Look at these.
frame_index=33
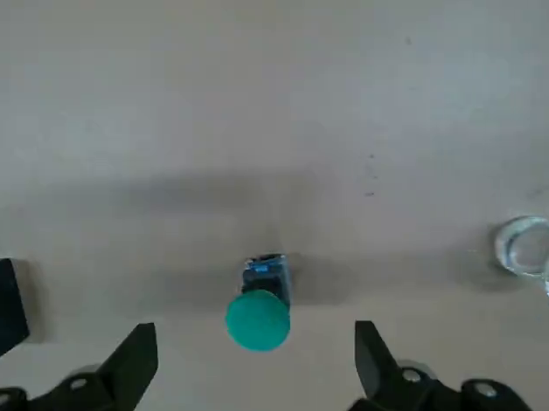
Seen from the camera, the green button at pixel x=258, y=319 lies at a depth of 202 mm.
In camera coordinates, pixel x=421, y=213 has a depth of 250 mm.
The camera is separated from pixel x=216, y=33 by 243 mm.
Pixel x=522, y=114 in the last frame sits 230 mm from the camera.
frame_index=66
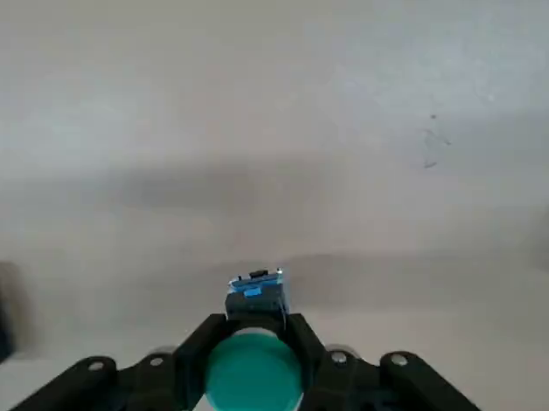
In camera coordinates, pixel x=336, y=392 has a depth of 83 mm.
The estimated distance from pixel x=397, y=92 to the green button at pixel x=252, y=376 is 174 mm.
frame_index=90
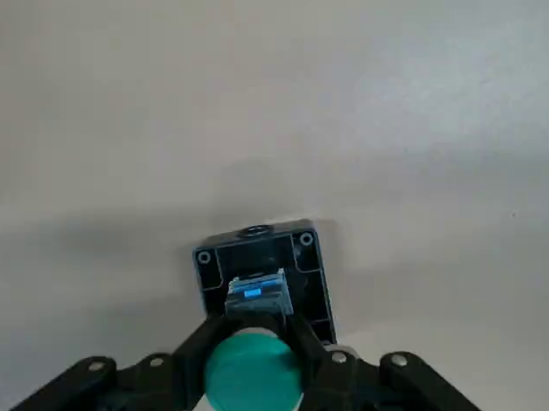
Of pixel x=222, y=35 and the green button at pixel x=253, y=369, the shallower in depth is the green button at pixel x=253, y=369.
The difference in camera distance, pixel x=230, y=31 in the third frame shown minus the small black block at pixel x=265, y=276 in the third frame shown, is 31 mm.
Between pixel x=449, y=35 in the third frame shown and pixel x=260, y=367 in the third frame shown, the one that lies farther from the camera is pixel x=449, y=35 in the third frame shown.
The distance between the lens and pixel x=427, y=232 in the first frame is 252 mm.
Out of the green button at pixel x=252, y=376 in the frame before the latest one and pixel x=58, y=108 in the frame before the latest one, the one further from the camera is pixel x=58, y=108 in the frame before the latest one.
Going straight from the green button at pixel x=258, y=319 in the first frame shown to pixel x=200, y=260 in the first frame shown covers 92 mm.
